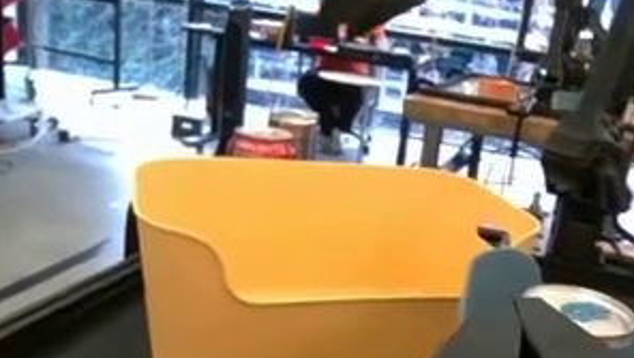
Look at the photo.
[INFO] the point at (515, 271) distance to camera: 41.9 centimetres.
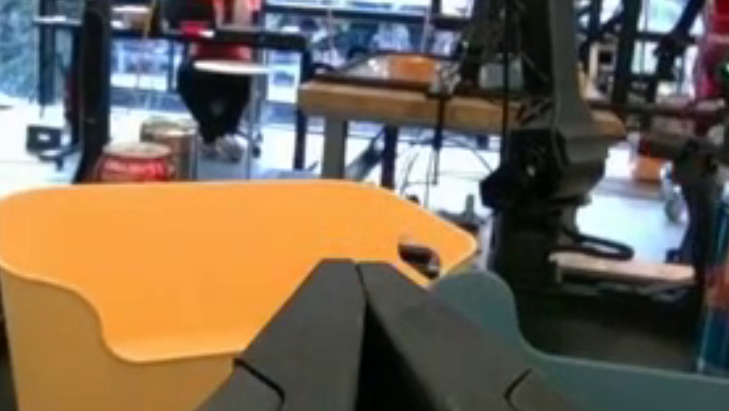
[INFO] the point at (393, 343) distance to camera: 8.3 centimetres.
